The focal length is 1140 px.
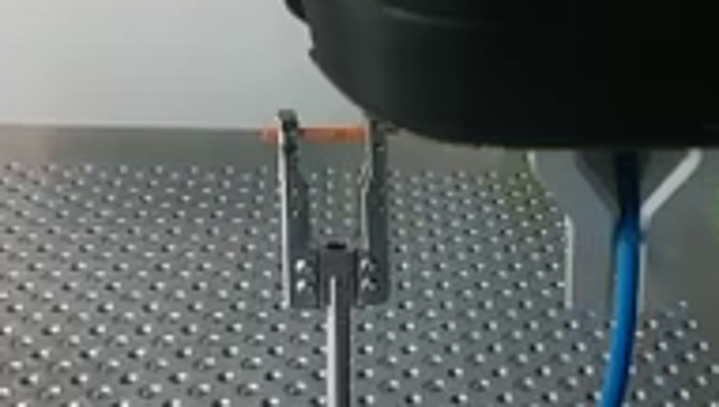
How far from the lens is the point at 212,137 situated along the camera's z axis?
2.470 ft

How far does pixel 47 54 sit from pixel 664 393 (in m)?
0.88

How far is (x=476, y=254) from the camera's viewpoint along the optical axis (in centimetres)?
61.3

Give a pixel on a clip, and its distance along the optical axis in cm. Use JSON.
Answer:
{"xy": [333, 273], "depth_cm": 35.6}

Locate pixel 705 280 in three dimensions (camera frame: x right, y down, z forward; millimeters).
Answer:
(183, 41, 588)

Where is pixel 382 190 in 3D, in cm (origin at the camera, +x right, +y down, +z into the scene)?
(0.7, -0.4, 34.6)

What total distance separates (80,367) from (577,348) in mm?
221

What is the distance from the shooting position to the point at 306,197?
13.65 inches

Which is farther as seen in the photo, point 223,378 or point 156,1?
point 156,1

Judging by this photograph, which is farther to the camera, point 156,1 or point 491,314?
point 156,1

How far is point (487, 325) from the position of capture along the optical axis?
1.799ft

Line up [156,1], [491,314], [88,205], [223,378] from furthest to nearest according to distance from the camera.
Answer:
1. [156,1]
2. [88,205]
3. [491,314]
4. [223,378]

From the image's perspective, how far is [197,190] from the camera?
2.239 ft

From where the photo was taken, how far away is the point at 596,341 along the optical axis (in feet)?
1.75

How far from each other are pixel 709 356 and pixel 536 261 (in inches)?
4.56

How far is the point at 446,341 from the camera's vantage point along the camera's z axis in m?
0.53

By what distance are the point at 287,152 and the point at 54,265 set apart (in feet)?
0.97

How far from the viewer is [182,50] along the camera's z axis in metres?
1.22
